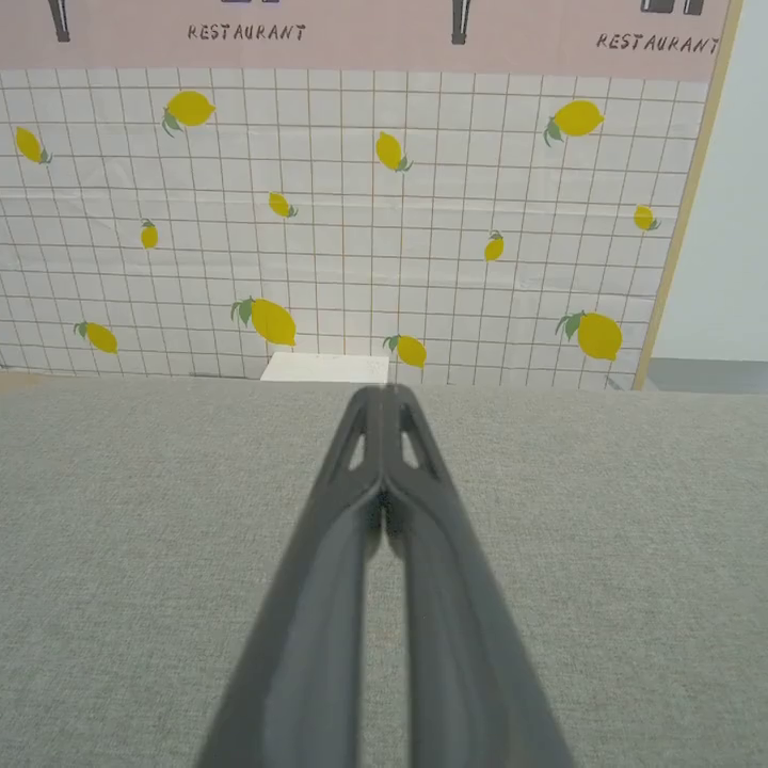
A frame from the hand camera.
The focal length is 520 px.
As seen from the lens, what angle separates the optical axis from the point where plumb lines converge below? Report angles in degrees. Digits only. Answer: 61
